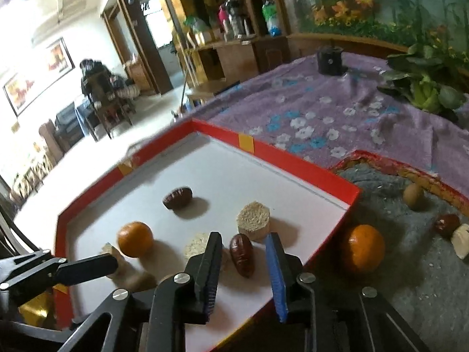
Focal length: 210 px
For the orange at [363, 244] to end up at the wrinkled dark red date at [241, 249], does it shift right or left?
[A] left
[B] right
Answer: [A] left
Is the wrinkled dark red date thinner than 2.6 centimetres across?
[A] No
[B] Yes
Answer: [B] Yes
